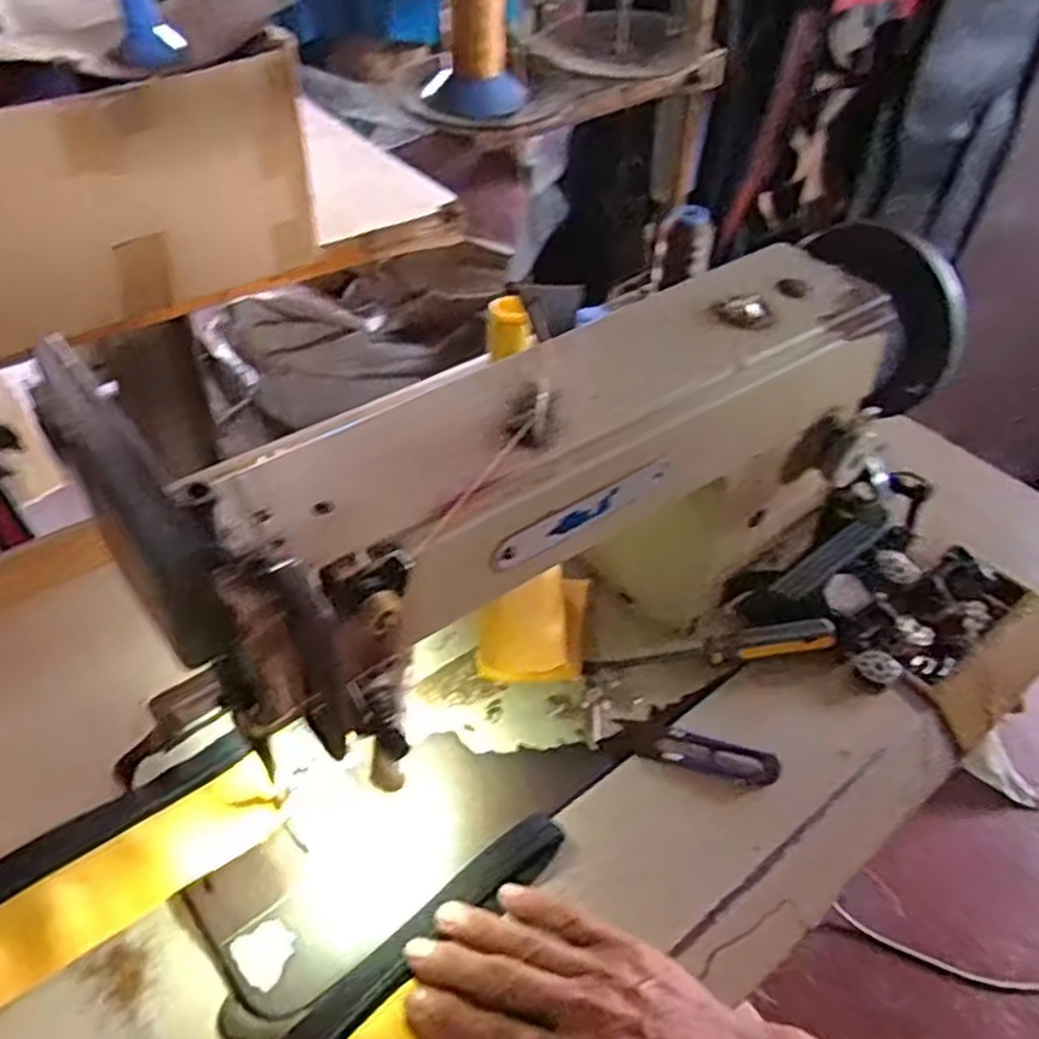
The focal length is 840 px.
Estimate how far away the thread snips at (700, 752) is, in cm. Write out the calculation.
Edges: (614, 733), (780, 773)
True size parallel to the image plane ≈ 10.3 cm
Apparent size = √((780 - 614)² + (773 - 733)²) = 171 px
Depth = focal length × true size / apparent size = 840 × 10.3 / 171 = 50.6 cm
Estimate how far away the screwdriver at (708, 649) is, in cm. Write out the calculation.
Edges: (585, 671), (837, 631)
True size parallel to the image plane ≈ 16.6 cm
Apparent size = √((837 - 585)² + (671 - 631)²) = 255 px
Depth = focal length × true size / apparent size = 840 × 16.6 / 255 = 54.7 cm
